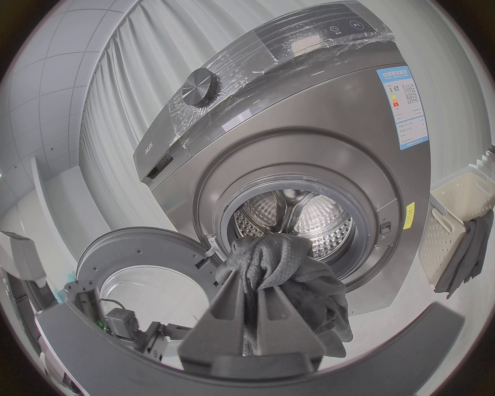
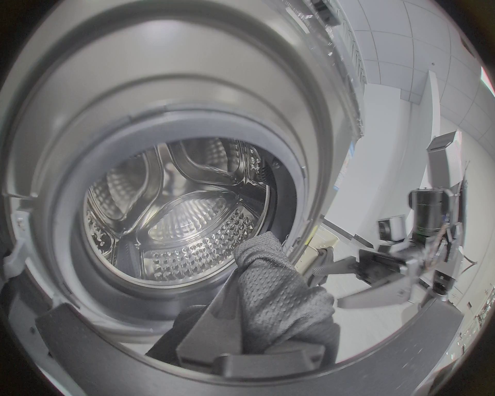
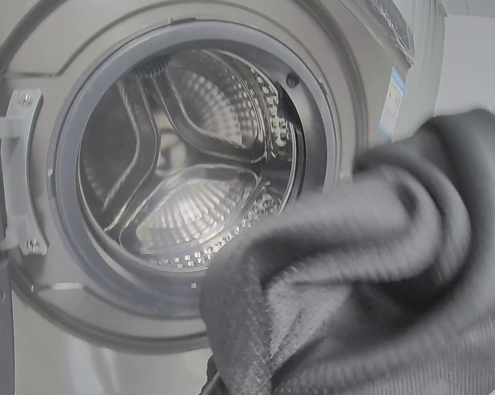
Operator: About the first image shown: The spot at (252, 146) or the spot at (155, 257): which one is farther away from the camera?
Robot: spot at (155, 257)
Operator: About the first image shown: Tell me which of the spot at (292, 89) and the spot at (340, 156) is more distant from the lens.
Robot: spot at (340, 156)
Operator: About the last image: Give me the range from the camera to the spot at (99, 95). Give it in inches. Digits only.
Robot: 5.4
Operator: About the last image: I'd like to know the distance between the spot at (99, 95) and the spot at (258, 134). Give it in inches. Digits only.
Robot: 18.3
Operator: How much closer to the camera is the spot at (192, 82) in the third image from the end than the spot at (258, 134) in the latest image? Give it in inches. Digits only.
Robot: 16.4
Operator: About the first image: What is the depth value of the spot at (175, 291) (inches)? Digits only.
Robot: 10.7
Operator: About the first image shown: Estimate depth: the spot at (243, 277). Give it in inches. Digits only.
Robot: 2.8
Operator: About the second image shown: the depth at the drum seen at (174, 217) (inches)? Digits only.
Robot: 15.7
